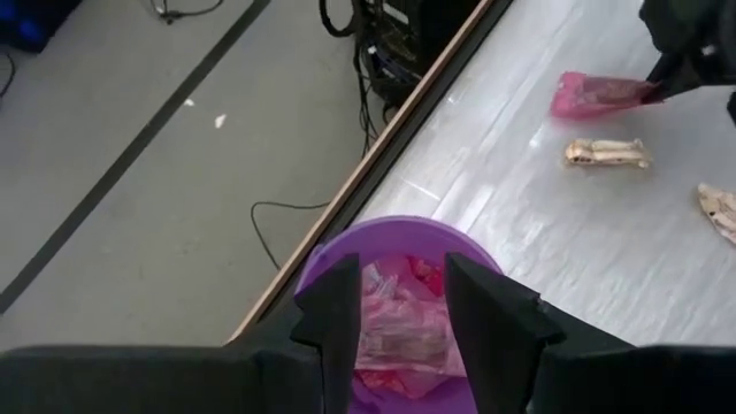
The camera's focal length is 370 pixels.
After a top-bottom mirror of this image, would the pink packet at <591, 97> sit in the right or left half?
right

From the camera's point of view, which way should the gripper move to reach the pink packet at <591, 97>, left or right?
right

